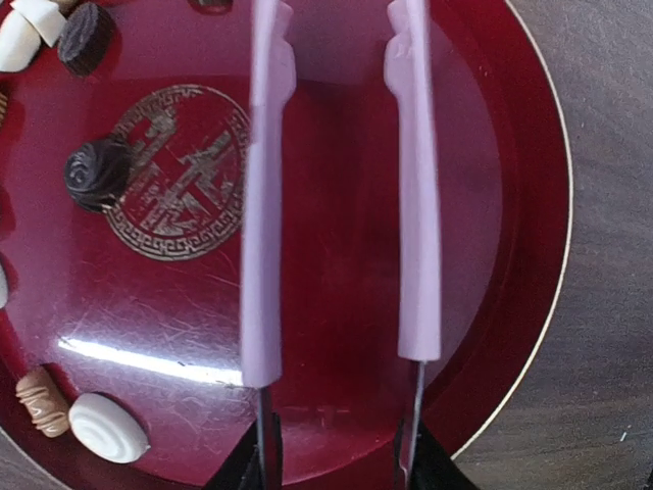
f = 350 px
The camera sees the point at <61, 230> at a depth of 118 mm.
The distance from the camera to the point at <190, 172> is 122 mm.
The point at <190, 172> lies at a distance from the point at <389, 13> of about 109 mm.
